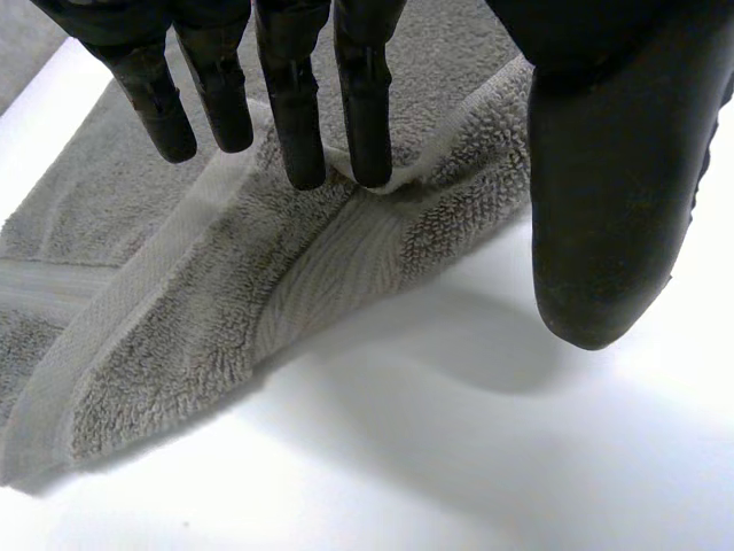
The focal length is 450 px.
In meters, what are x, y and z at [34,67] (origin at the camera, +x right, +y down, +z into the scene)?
(-0.450, -0.287, 0.603)

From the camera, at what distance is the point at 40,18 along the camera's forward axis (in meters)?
0.606

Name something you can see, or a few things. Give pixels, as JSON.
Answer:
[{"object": "towel", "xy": [231, 299]}]

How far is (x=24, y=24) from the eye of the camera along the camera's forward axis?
592 mm

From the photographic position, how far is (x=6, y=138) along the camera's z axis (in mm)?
517

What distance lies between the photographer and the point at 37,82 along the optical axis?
1.914 ft

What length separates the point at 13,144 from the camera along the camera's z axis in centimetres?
49.3

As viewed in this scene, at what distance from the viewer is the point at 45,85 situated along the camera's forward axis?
0.556 meters

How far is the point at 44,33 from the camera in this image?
0.610 metres

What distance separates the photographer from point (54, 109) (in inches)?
19.36
